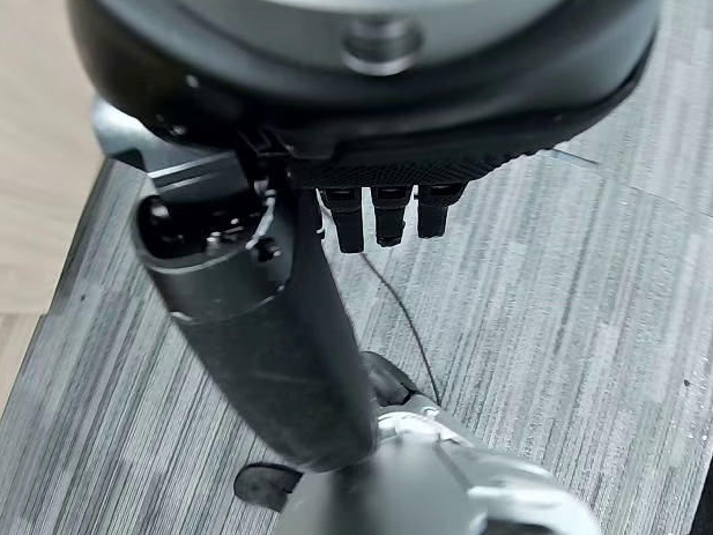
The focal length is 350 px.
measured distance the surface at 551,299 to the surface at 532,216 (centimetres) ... 13.7
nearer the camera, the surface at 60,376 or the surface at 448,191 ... surface at 448,191
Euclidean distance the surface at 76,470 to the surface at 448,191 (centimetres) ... 65.8
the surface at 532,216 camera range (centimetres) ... 57.0
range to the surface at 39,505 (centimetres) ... 48.2
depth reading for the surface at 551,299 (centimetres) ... 55.2
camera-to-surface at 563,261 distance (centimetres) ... 56.1
